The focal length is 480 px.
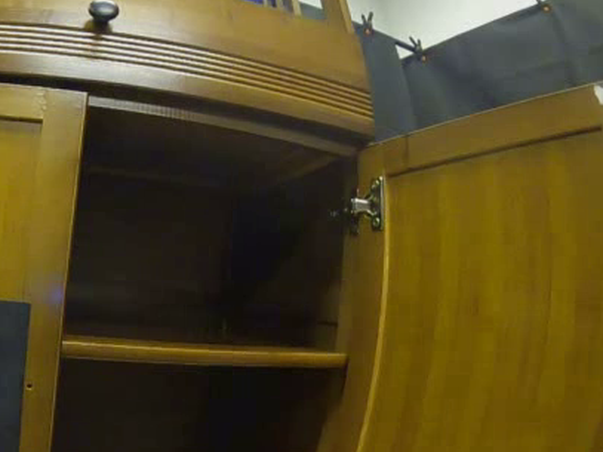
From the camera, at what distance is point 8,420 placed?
23.9cm

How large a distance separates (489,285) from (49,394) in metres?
0.325

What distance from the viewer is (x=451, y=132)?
0.361 meters

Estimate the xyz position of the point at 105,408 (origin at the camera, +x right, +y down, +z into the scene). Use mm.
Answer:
(-274, 311, 613)

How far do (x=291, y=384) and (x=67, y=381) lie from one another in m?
0.333

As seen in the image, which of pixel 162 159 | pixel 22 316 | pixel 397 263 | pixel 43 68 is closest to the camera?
pixel 22 316

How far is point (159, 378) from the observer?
25.93 inches

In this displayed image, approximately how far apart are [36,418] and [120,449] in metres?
0.427

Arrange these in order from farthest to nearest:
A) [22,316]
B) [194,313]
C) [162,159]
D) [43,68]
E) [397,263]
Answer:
1. [194,313]
2. [162,159]
3. [397,263]
4. [43,68]
5. [22,316]

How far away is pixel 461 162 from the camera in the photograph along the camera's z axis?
13.77 inches

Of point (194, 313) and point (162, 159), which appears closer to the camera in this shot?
point (162, 159)

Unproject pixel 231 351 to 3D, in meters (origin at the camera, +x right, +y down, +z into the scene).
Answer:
(-0.053, 0.116, 0.374)

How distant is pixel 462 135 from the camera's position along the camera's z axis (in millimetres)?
350

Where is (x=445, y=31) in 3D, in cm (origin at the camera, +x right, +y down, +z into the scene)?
(62.4, -79.8, 161.2)

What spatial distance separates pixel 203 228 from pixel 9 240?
438 millimetres

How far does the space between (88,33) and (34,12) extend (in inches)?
2.09

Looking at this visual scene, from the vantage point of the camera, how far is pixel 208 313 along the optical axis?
0.716m

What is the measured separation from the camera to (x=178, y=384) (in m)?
0.674

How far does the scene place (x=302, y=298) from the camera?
53.6 centimetres

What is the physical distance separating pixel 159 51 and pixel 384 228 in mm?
255

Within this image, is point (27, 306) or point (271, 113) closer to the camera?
point (27, 306)

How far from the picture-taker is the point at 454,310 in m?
0.337

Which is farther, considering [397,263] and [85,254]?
[85,254]
